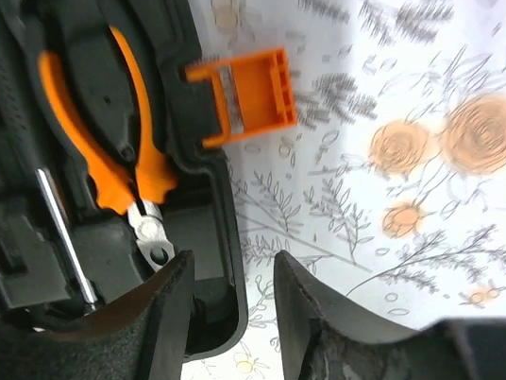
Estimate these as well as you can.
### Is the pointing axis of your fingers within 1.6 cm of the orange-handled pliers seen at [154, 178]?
no

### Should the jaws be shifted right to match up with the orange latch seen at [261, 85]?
yes

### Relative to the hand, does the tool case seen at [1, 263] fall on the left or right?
left

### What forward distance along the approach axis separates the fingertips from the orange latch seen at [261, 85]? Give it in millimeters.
~77 mm

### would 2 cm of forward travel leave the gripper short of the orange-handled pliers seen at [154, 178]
yes

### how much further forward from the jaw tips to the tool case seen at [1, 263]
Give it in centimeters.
~2.3 cm

